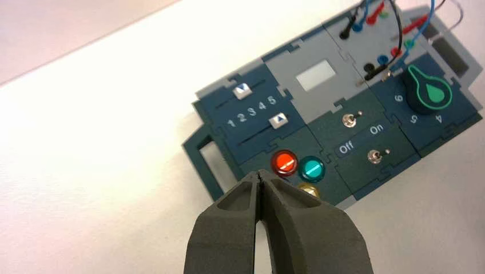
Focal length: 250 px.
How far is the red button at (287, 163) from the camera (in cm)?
29.6
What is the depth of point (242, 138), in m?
0.31
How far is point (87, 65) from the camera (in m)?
0.41
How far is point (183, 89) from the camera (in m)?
0.41
